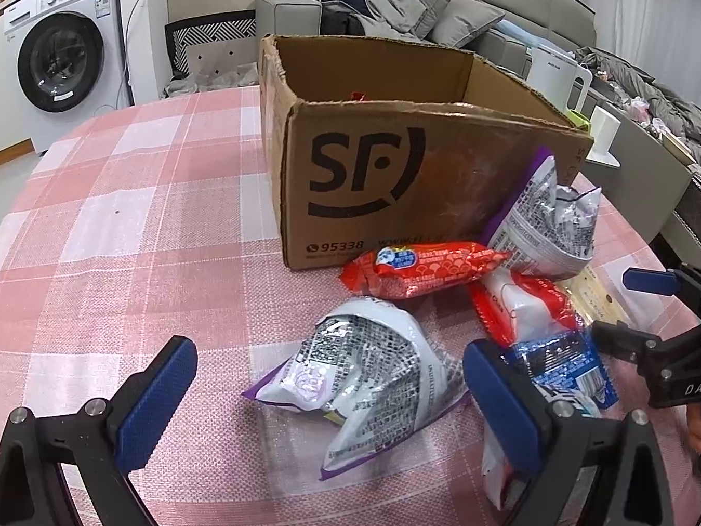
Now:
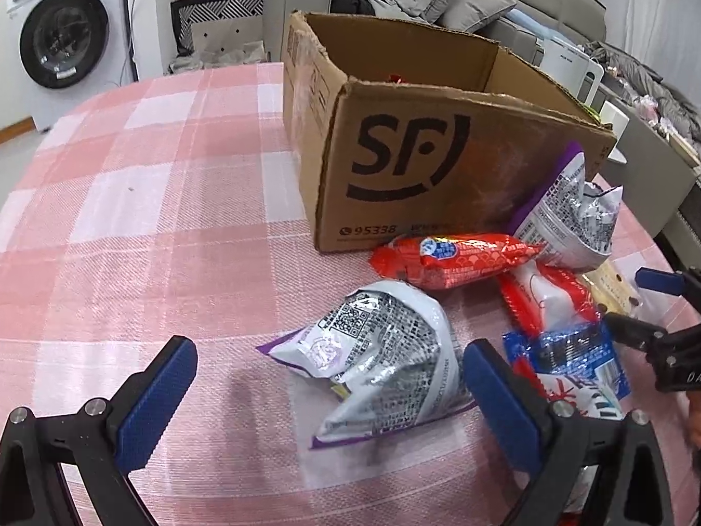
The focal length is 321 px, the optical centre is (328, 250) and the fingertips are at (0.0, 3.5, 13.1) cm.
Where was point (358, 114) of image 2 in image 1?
[308, 133]
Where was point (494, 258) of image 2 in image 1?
[458, 265]
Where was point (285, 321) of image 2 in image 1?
[255, 336]
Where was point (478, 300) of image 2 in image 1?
[450, 310]
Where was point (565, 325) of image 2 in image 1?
[542, 334]
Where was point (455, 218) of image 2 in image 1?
[423, 231]
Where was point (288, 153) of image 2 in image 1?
[265, 174]
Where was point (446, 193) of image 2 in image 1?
[409, 206]
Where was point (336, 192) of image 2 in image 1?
[298, 210]
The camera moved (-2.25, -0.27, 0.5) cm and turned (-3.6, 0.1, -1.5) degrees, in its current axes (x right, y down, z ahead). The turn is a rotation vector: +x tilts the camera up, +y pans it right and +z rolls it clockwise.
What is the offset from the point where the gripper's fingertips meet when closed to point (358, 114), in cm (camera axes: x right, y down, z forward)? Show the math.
In image 1: (308, 133)
Lens distortion: small
With the camera's turn undone = (308, 133) rotated by (3.6, -0.1, 1.5) degrees = (310, 109)
Shift in x = 310 - 358 = -48 px
Pixels from centre = 310 - 328 = -18 px
Depth = (focal length * move right - pixels from centre * move ahead) / shift = (321 * (-2.25) - (-18) * 0.5) / (-48) = (-722.25 - (-9)) / (-48) = -713.25 / (-48) = 14.9 cm
Right of the camera ~ 1.5 cm
Down from the camera ~ -6.8 cm
From the fingertips = (right, down, depth) - fingertips = (1.5, -6.8, 14.9) - (0.0, 3.5, 13.1) = (1.5, -10.3, 1.8) cm
Between the fingers? no
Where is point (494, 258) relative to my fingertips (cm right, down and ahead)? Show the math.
In image 1: (458, 265)
Lens distortion: too large to triangulate
Depth ~ 17.6 cm
Right of the camera ~ 10.1 cm
Down from the camera ~ 0.5 cm
From the fingertips = (right, down, depth) - fingertips = (10.1, 0.5, 17.6) - (0.0, 3.5, 13.1) = (10.1, -3.0, 4.5) cm
Between the fingers? no
